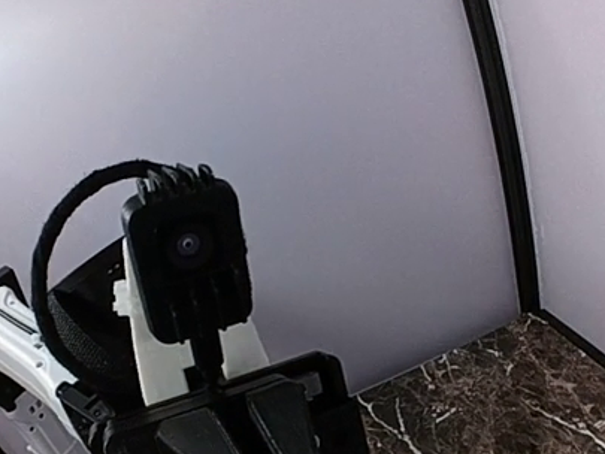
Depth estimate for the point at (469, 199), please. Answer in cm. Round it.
about 82 cm
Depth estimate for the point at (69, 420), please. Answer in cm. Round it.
about 30 cm
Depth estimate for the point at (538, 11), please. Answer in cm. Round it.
about 60 cm
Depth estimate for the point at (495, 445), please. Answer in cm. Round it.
about 61 cm
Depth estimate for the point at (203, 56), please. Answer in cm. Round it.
about 66 cm
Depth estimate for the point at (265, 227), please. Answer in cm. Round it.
about 75 cm
